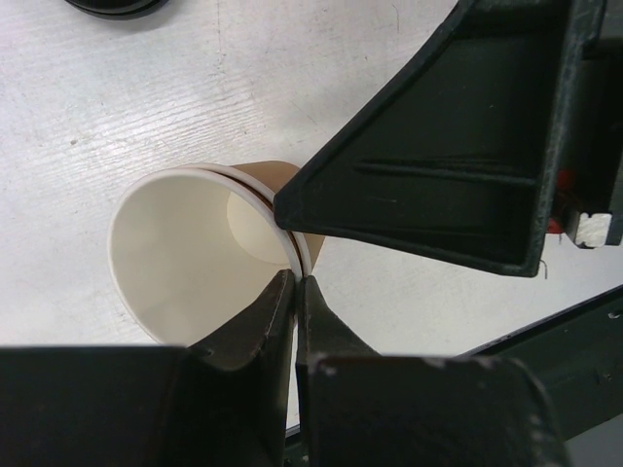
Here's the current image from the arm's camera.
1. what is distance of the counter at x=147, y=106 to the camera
258 mm
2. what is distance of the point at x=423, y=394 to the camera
31 mm
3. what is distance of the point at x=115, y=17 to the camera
229 mm
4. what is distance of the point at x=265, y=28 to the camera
265 mm
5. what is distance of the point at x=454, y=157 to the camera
102 mm
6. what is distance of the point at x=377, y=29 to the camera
282 mm
